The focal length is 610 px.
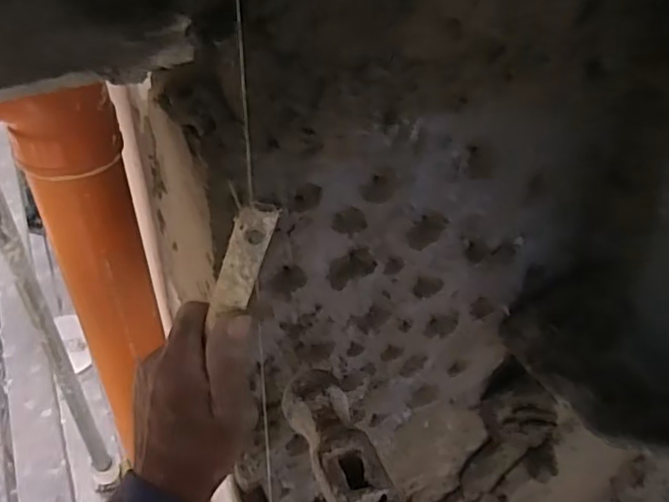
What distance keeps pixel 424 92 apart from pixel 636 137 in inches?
8.62

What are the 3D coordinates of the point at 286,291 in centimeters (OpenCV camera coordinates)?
(-3.7, 3.1, 46.9)

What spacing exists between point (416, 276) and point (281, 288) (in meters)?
0.124

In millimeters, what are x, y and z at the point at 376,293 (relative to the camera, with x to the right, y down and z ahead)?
(34, 36, 512)

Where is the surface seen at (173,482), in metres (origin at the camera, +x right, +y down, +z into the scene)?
(-0.093, 0.133, 0.348)

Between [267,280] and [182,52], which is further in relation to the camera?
[267,280]

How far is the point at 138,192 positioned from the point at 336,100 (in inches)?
17.22

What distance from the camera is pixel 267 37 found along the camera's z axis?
365 mm

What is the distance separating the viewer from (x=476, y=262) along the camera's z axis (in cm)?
54.5

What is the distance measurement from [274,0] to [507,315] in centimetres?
37.7

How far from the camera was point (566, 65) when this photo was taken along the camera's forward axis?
0.435 metres

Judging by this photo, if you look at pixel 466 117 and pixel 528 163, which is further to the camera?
pixel 528 163

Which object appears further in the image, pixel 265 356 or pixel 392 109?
pixel 265 356

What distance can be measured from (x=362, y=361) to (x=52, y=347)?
3.599ft

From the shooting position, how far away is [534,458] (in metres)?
0.802

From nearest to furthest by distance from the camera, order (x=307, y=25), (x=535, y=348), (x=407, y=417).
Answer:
(x=307, y=25), (x=535, y=348), (x=407, y=417)

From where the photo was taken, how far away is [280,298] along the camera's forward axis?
1.542ft

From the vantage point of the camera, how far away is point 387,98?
406mm

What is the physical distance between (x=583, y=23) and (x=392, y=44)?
5.16 inches

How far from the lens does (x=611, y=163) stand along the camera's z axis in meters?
0.554

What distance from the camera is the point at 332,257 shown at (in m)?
0.470

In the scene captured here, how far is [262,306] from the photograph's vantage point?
0.464 metres

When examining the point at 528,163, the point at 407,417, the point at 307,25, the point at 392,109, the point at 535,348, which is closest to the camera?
the point at 307,25
